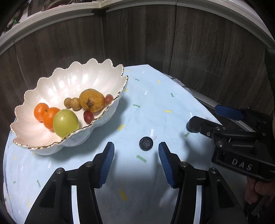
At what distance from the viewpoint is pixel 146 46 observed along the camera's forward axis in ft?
1.154

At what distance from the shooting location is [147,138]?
0.515 ft

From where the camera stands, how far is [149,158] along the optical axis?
14.4 cm

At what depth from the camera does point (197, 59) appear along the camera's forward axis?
0.268m

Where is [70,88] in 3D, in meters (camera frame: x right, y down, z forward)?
(-0.189, -0.081, 0.256)

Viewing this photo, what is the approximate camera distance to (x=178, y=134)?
0.559 feet

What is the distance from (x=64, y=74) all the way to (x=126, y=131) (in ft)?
0.864

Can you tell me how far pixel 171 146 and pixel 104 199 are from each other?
4.99 inches

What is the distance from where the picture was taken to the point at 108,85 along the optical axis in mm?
237

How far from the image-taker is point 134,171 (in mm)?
132

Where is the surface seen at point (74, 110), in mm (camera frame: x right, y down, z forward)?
(-135, -14, 203)

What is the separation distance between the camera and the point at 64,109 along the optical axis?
0.145 meters

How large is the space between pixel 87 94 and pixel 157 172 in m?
0.174

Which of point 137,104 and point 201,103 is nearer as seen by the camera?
point 137,104

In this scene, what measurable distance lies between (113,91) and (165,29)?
0.293 m

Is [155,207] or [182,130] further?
[182,130]

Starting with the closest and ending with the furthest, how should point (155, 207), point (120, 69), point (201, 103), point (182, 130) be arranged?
point (155, 207), point (182, 130), point (120, 69), point (201, 103)
